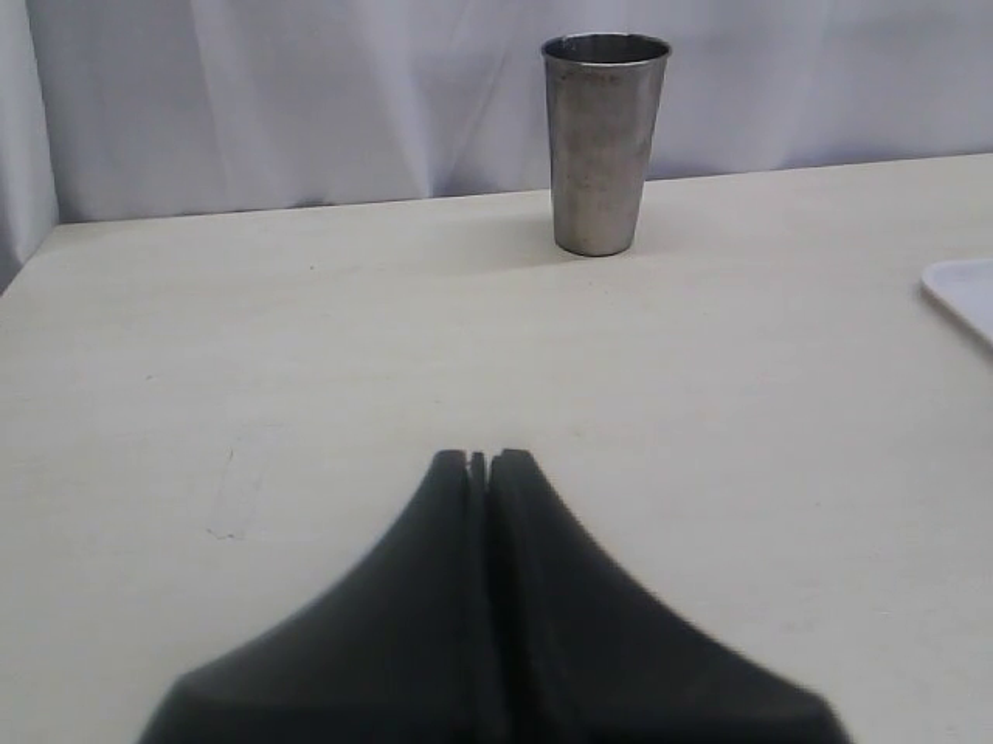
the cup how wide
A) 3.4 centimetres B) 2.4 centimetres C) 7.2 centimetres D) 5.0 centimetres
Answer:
C) 7.2 centimetres
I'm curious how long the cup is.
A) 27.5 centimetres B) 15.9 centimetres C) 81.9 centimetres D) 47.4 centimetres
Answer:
B) 15.9 centimetres
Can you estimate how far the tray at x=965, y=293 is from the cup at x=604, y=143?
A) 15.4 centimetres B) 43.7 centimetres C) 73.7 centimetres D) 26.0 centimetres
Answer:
D) 26.0 centimetres
